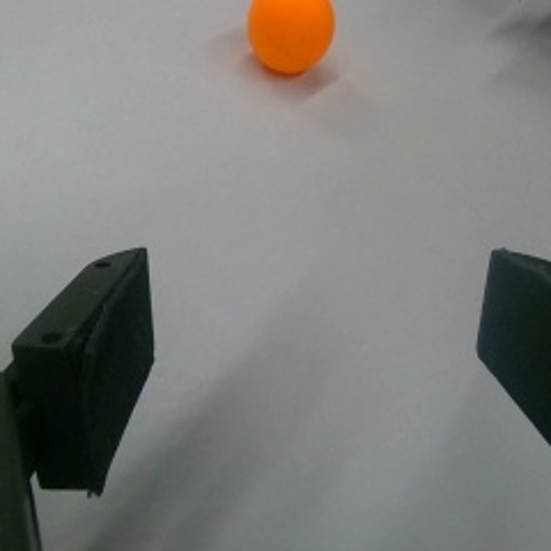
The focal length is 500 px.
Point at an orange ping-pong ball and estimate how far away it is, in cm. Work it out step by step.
Position in the image: (288, 24)
Edge pixels: (249, 37), (331, 37)
Apparent size = 331 - 249 = 82 px
True size ≈ 3.7 cm
Depth = focal length × true size / apparent size = 500 × 3.7 / 82 = 22.6 cm
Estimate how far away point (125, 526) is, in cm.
12.3
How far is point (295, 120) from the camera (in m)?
0.222
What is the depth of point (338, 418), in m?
0.147
